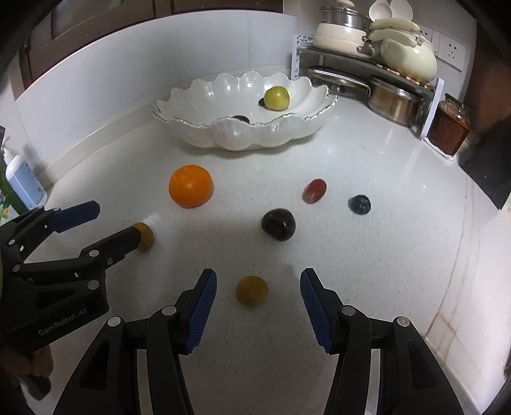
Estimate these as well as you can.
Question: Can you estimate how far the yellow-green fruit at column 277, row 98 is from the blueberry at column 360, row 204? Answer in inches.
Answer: 9.5 in

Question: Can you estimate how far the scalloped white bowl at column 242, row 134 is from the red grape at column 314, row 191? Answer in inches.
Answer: 3.7 in

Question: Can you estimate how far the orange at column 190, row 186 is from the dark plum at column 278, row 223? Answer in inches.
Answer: 3.5 in

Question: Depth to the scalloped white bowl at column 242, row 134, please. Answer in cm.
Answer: 19.3 cm

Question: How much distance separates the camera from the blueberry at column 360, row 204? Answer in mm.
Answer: 182 mm

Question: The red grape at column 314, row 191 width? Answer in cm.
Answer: 2.0 cm

